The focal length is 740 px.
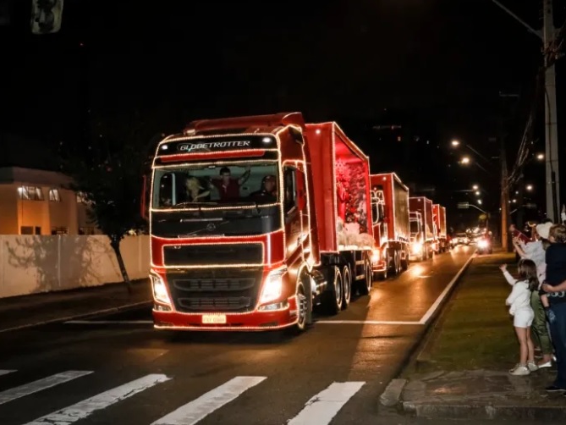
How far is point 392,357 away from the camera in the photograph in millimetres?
11370

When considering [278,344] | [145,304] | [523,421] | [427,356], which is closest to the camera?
[523,421]

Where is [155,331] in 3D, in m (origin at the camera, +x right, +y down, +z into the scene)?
(-2.60, 2.42, 15.03)

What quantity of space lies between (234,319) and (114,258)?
17626mm

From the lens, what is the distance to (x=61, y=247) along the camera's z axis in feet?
82.9

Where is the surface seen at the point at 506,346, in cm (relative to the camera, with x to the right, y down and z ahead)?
(339, 204, 1122)

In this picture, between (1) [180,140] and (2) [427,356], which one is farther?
(1) [180,140]

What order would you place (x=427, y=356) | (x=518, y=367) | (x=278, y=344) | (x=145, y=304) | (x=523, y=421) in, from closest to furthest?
(x=523, y=421) < (x=518, y=367) < (x=427, y=356) < (x=278, y=344) < (x=145, y=304)

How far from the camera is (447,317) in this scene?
1551cm

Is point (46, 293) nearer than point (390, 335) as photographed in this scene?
No

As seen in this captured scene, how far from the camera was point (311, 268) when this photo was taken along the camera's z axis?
14.4 meters

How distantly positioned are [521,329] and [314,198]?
668 centimetres

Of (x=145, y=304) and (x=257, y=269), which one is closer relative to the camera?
(x=257, y=269)

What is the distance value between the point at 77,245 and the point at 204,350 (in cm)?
1506

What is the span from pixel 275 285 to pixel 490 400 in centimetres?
541

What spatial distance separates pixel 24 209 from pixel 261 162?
2987 cm

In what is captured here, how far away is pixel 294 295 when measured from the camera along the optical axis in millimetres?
12968

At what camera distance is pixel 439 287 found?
81.4ft

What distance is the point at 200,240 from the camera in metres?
12.5

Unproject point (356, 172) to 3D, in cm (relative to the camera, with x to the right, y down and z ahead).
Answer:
(215, -117, 2153)

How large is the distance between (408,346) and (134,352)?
4.60 meters

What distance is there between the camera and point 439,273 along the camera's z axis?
32449 mm

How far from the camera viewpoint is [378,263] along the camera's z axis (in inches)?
1076
